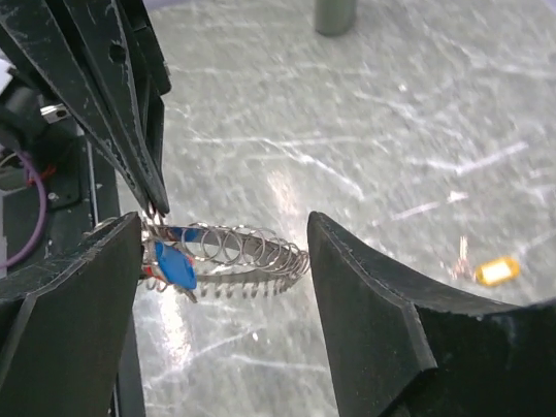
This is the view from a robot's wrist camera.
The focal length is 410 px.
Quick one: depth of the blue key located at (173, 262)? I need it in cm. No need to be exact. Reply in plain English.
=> The blue key located at (173, 262) has a depth from the camera of 21 centimeters.
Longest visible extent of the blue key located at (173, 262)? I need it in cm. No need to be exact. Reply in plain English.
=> Measured end to end, the blue key located at (173, 262) is approximately 3 centimeters.
